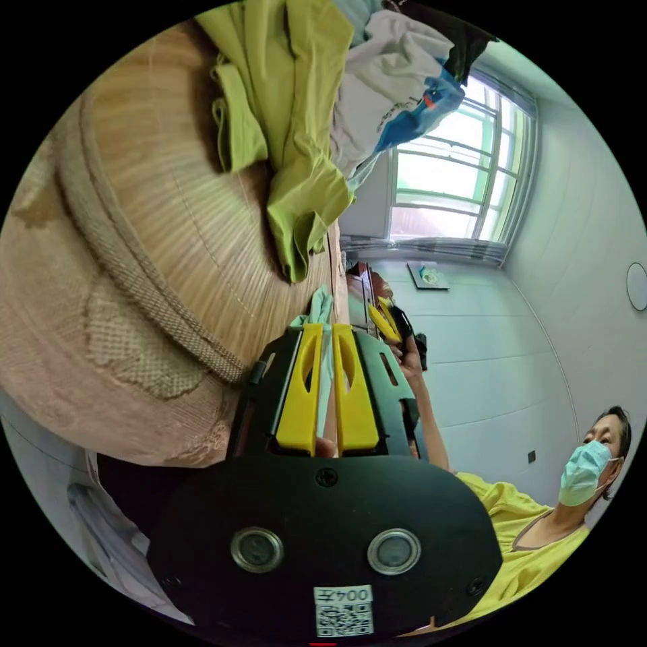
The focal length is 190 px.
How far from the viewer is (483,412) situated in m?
2.266

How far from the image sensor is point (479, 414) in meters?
2.266
